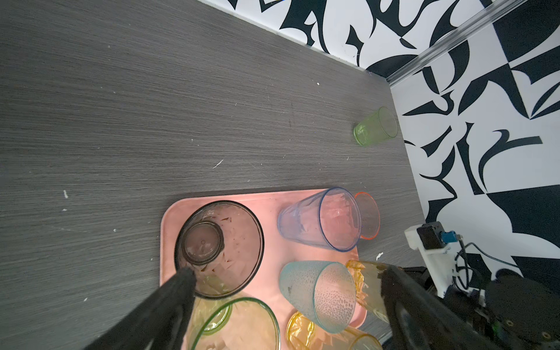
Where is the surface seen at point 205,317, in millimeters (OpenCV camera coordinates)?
(-75, 129, 180)

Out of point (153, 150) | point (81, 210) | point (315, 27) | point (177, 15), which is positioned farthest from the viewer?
point (315, 27)

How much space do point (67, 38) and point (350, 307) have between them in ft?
1.742

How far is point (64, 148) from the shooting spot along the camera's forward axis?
0.814 feet

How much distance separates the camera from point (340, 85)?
601mm

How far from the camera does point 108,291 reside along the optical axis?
23.8 cm

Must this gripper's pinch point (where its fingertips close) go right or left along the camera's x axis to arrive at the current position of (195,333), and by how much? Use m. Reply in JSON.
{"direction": "left", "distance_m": 0.079}

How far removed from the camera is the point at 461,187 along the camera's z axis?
637 millimetres

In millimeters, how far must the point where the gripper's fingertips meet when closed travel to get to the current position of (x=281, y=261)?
287

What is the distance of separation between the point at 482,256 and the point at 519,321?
55.9 cm

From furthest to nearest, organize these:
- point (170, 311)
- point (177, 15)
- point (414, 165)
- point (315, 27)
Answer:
1. point (414, 165)
2. point (315, 27)
3. point (177, 15)
4. point (170, 311)

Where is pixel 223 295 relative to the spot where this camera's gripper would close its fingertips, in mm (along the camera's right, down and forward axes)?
(-57, 57, 82)

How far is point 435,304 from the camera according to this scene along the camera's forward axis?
6.9 cm

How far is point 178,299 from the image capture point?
83mm

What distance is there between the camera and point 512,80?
0.544 m

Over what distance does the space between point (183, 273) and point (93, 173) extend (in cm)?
27.1

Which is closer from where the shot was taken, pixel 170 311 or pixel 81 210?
pixel 170 311

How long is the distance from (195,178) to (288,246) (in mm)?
205

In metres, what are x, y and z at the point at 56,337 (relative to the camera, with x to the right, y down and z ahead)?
(-0.248, 0.170, 0.210)

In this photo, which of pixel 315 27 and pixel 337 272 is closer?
pixel 337 272

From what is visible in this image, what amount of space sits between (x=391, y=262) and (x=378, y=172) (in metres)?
0.233

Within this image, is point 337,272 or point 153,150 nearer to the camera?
point 337,272

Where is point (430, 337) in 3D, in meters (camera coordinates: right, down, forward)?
(0.048, 0.053, 0.065)

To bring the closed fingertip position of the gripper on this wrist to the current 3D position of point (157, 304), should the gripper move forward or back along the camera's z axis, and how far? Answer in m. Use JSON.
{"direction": "back", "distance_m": 0.024}

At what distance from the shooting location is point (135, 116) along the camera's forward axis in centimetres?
29.7

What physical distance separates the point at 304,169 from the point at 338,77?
0.331m

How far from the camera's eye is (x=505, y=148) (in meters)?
0.556
